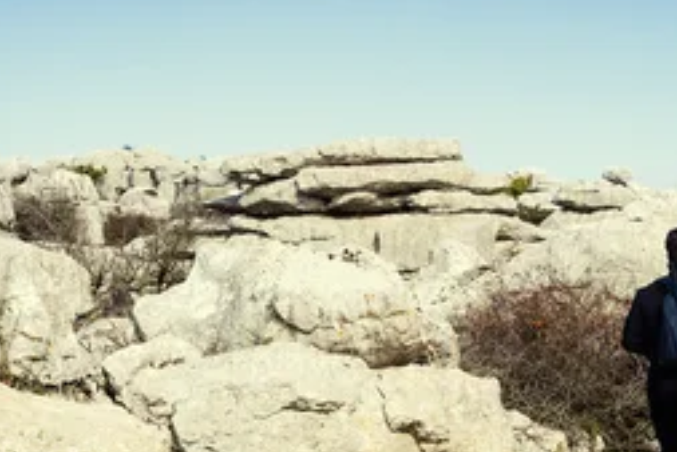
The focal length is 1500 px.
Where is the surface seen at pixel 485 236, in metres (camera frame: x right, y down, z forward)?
(2.45, 0.18, 24.90)

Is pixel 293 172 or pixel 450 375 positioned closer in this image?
pixel 450 375

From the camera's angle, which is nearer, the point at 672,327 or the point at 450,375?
the point at 672,327

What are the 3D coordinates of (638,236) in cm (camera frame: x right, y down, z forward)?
(361, 12, 1784)

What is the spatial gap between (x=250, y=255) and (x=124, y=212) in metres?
19.0

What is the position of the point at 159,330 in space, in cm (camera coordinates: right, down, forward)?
(-163, 96, 1391)

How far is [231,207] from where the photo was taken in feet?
90.3

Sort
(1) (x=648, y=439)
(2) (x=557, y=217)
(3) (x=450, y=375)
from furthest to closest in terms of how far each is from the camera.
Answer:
(2) (x=557, y=217) → (1) (x=648, y=439) → (3) (x=450, y=375)

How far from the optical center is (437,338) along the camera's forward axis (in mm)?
12813

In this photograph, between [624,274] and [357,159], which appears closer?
[624,274]

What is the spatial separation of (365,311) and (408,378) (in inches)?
32.6

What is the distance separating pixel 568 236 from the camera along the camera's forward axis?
59.5 feet

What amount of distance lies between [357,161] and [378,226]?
1324mm

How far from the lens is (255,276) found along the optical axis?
13.3 meters

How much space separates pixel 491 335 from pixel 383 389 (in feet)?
14.5

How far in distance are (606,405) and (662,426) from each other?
5.77 meters

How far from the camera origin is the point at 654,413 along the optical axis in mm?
9642

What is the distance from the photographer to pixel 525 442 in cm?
1405

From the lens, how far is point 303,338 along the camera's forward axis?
40.9 feet

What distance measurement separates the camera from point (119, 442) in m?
7.77

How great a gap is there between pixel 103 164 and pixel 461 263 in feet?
106

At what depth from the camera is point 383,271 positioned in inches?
532

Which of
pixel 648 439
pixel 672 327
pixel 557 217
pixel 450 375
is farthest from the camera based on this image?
pixel 557 217
